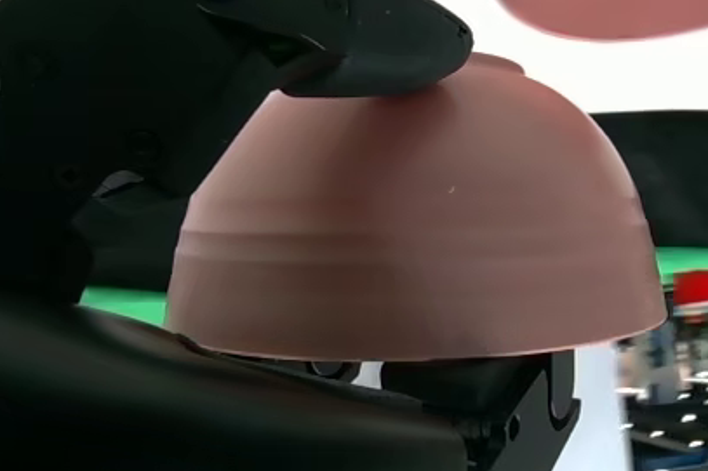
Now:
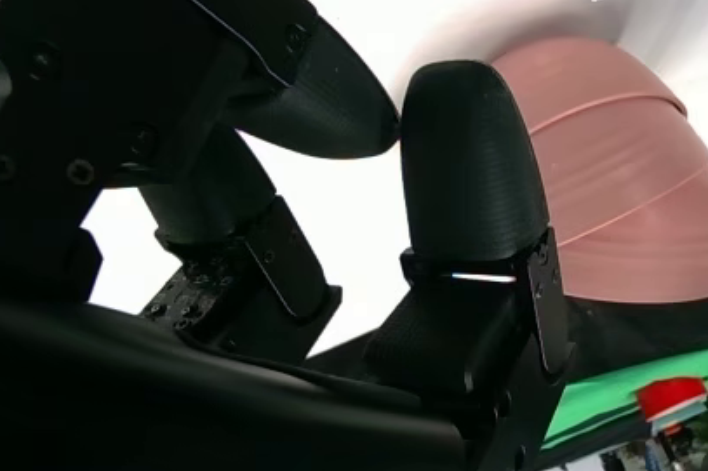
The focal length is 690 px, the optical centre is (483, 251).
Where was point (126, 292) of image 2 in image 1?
hidden
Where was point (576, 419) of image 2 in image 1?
hidden
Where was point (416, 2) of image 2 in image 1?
out of view
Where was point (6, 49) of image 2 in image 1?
on the gripper
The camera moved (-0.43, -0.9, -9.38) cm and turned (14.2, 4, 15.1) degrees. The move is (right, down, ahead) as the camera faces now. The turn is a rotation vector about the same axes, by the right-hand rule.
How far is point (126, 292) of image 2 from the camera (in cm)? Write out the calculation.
Match in image 1: hidden, so can't triangulate
Depth ≈ 40.0 cm
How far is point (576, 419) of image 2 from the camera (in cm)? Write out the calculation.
Match in image 1: hidden, so can't triangulate
Depth ≈ 104.9 cm
